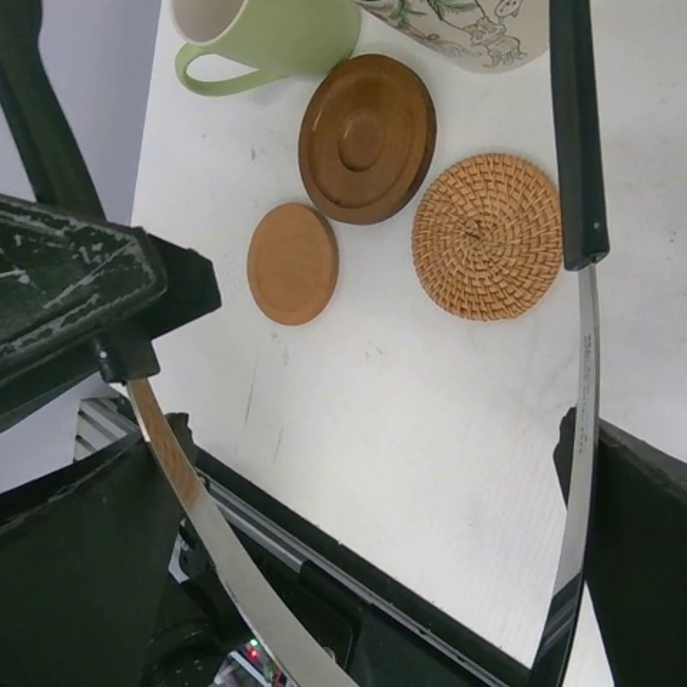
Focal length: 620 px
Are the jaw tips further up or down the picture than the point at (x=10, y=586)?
The jaw tips are further up in the picture.
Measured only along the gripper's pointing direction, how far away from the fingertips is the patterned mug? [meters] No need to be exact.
The patterned mug: 0.24 m.
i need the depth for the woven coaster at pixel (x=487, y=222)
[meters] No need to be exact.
0.36 m or so.
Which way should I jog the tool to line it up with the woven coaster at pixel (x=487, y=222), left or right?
Right.
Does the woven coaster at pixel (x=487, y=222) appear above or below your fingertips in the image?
In the image, the woven coaster at pixel (x=487, y=222) is above the fingertips.
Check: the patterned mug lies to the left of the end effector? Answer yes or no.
no
